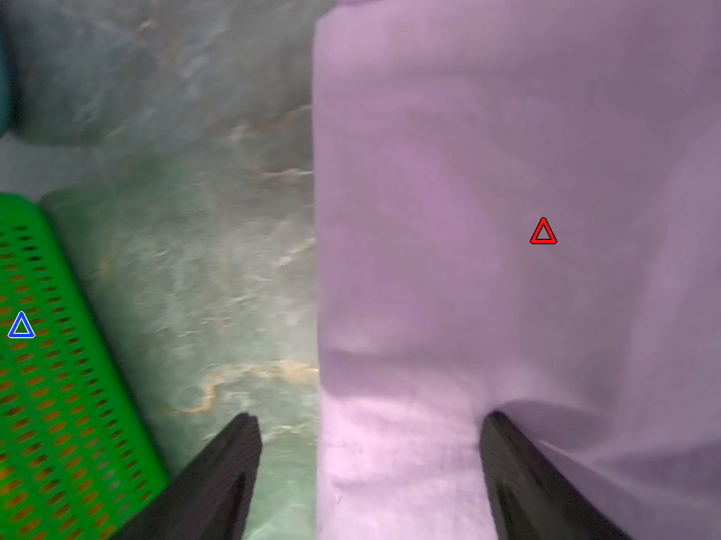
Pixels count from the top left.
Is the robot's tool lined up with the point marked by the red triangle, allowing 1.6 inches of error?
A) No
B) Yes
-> A)
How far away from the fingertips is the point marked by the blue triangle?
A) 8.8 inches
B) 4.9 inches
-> A)
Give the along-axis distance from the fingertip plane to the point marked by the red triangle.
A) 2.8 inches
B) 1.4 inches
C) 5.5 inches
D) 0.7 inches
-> D)
